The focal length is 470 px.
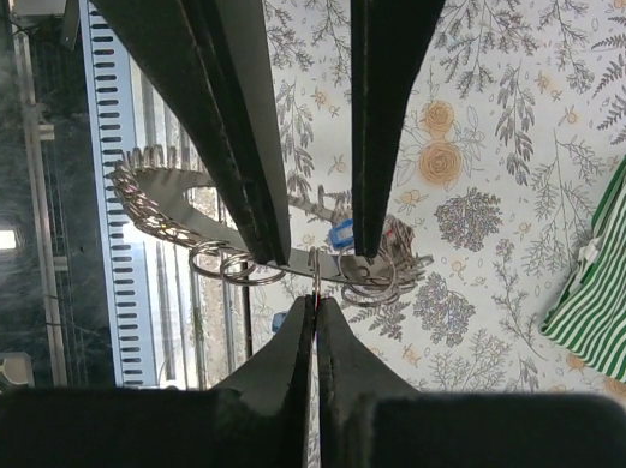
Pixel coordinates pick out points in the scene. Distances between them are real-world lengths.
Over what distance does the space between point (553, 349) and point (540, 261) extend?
3.58 inches

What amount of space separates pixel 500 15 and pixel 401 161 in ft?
0.51

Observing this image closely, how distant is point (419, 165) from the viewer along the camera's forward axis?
431 millimetres

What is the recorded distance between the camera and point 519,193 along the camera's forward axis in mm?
434

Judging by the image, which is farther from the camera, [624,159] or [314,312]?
[624,159]

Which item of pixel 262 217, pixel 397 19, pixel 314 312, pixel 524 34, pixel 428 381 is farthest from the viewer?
pixel 428 381

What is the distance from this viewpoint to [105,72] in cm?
42.2

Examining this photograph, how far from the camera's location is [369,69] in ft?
0.23

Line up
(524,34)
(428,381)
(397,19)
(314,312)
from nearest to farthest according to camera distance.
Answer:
1. (397,19)
2. (314,312)
3. (524,34)
4. (428,381)

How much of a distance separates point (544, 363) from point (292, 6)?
0.41m

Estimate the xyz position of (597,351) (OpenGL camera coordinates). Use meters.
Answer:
(0.272, -0.112, -0.439)

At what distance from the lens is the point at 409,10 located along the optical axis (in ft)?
0.21

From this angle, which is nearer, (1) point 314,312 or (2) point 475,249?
(1) point 314,312

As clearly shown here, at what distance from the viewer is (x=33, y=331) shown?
1.480 feet

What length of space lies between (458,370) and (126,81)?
16.22 inches

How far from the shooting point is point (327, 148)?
0.43m

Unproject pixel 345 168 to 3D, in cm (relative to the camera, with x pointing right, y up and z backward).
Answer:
(3.0, 6.0, -43.2)

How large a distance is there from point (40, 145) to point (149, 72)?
16.73 inches

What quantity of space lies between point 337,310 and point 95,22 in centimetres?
40.8

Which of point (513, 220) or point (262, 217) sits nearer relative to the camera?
point (262, 217)

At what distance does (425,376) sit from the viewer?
457 millimetres

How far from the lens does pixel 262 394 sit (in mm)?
72

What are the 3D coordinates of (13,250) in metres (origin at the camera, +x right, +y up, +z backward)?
(-0.281, -0.015, -0.441)
